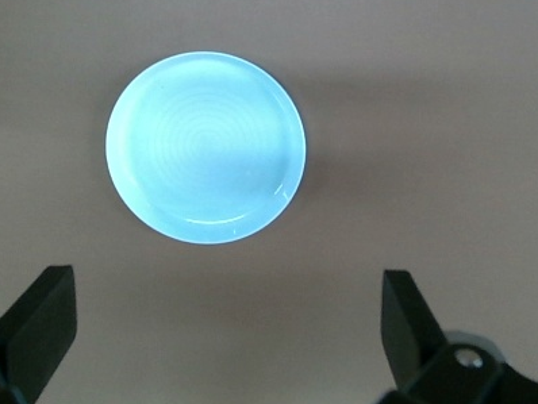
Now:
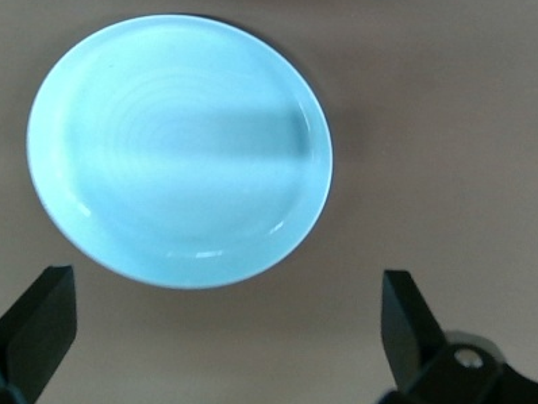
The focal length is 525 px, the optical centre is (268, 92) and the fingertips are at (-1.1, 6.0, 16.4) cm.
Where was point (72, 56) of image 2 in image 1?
[139, 79]
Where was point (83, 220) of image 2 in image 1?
[136, 194]
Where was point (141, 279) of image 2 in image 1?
[174, 236]
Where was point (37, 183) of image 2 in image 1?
[109, 165]
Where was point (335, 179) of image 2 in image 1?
[309, 166]
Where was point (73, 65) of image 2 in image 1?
[139, 85]
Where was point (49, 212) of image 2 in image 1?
[115, 186]
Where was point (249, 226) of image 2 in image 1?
[249, 200]
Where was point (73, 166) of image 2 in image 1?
[132, 156]
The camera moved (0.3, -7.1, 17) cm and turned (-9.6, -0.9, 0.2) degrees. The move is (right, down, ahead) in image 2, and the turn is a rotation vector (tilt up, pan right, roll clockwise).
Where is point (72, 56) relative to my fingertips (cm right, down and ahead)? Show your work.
Match in image 1: (139, 79)
Lens distortion: small
Corrected for the turn = (139, 79) rotated by (9.6, 0.9, -0.2) degrees = (145, -10)
Parallax in x = 145 - 72 = 73 px
Pixels from centre = 145 - 268 = -123 px
Depth = (focal length * move right - pixels from centre * move ahead) / parallax = (525 * 0.3 - (-123) * 17) / 73 = (157.5 - (-2091)) / 73 = 2248.5 / 73 = 30.8 cm
Right of the camera = (x - centre x) * depth / focal length = (72 - 268) * 30.8 / 525 = -11.5 cm
Down from the camera = (y - centre y) * depth / focal length = (56 - 92) * 30.8 / 525 = -2.1 cm
From the fingertips = (right, down, depth) - fingertips = (-11.5, -2.1, 30.8) - (-1.1, 6.0, 16.4) = (-10.4, -8.1, 14.4) cm
If I closed now, would that point be between the fingertips? no
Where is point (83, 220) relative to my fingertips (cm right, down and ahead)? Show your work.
Match in image 1: (136, 194)
Lens distortion: small
Corrected for the turn = (136, 194) rotated by (9.6, 0.9, -0.2) degrees = (147, 105)
Parallax in y = 105 - 220 = -115 px
Pixels from centre = 105 - 92 = 13 px
Depth = (focal length * move down - pixels from centre * move ahead) / parallax = (525 * (-7.1) - 13 * 17) / (-115) = (-3727.5 - 221) / (-115) = -3948.5 / (-115) = 34.3 cm
Right of the camera = (x - centre x) * depth / focal length = (83 - 268) * 34.3 / 525 = -12.1 cm
Down from the camera = (y - centre y) * depth / focal length = (220 - 92) * 34.3 / 525 = 8.4 cm
From the fingertips = (right, down, depth) - fingertips = (-12.1, 8.4, 34.3) - (-1.1, 6.0, 16.4) = (-11.0, 2.4, 17.9) cm
If I closed now, would that point be between the fingertips? no
